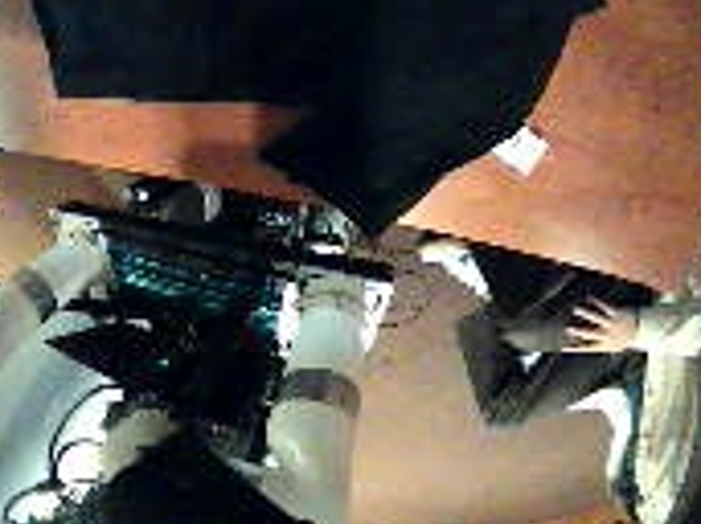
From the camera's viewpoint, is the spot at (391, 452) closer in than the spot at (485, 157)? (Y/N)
N
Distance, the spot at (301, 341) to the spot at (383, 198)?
20.2cm
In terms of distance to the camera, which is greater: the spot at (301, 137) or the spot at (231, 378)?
The spot at (231, 378)
